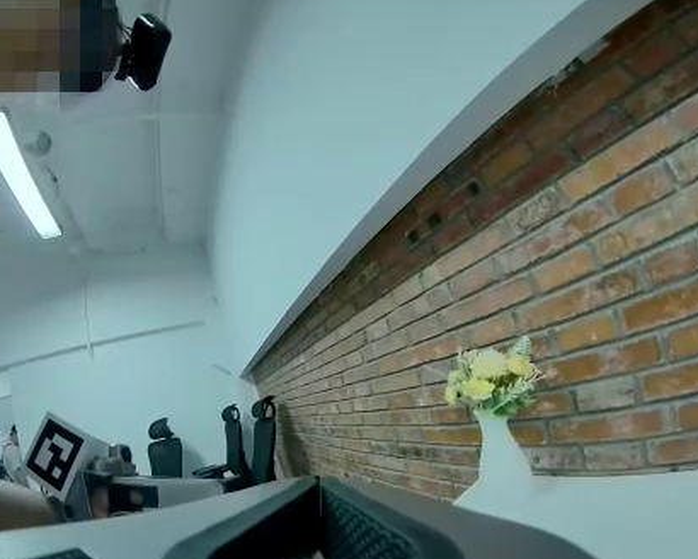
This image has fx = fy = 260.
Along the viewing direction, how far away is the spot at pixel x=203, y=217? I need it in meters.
2.46 meters
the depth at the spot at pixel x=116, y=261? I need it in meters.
2.16 meters
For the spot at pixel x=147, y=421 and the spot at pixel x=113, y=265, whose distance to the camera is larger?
the spot at pixel x=113, y=265
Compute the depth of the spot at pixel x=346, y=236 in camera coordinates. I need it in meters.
0.67 meters
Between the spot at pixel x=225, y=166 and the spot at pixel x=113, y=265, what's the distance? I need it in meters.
1.77 meters
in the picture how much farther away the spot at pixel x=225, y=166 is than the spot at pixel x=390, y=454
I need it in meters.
0.89 meters
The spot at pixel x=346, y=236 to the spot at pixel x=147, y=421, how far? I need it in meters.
2.39 meters
